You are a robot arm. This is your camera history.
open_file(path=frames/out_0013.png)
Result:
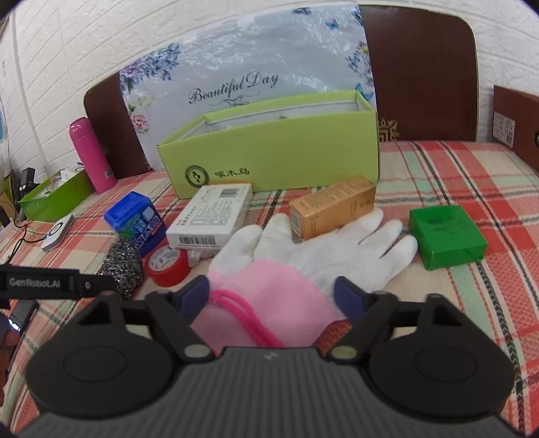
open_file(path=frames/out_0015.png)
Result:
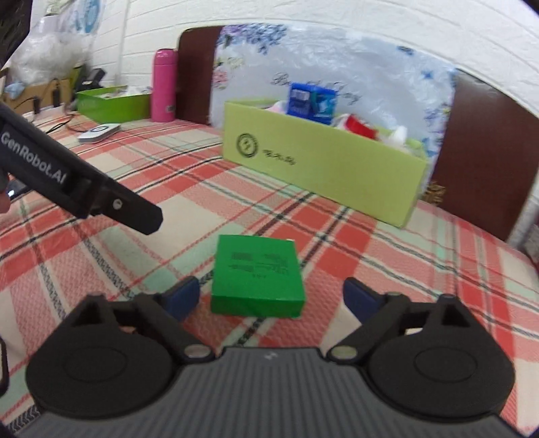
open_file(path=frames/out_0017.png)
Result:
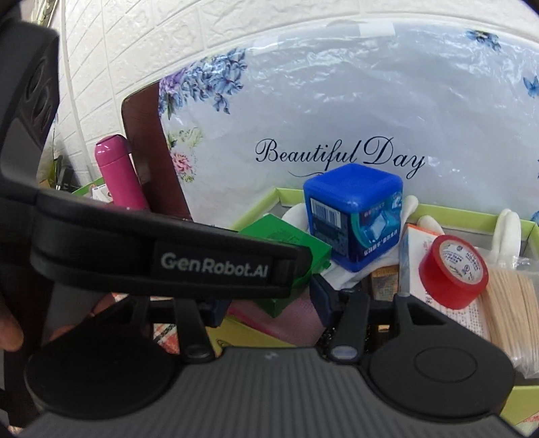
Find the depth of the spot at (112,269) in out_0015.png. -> Around 16.3 centimetres.
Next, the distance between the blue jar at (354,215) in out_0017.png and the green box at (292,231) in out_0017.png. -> 4.9 centimetres
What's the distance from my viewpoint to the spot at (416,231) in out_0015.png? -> Looks like 27.6 centimetres.
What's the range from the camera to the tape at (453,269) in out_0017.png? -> 11.2 centimetres.
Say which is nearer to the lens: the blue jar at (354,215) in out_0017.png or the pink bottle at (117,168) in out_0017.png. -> The nearer one is the blue jar.
